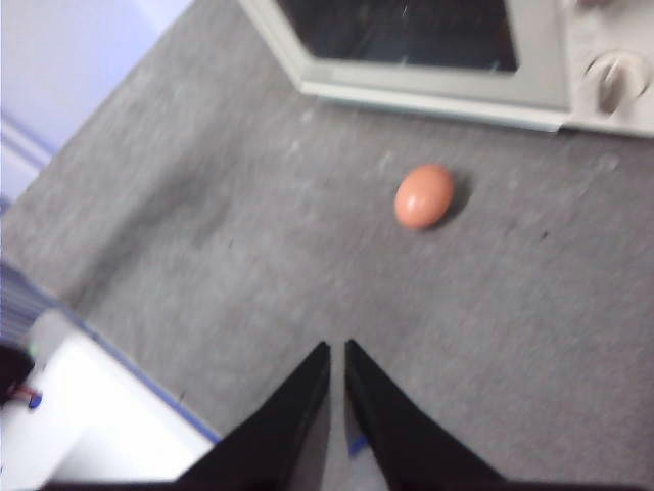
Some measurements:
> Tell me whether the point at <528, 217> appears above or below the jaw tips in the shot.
The point at <528, 217> appears above the jaw tips in the shot.
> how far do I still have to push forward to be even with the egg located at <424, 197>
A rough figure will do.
About 25 centimeters, forward only.
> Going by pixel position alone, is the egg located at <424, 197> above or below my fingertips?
In the 2D image, the egg located at <424, 197> is above the fingertips.
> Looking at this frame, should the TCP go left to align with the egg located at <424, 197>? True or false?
false
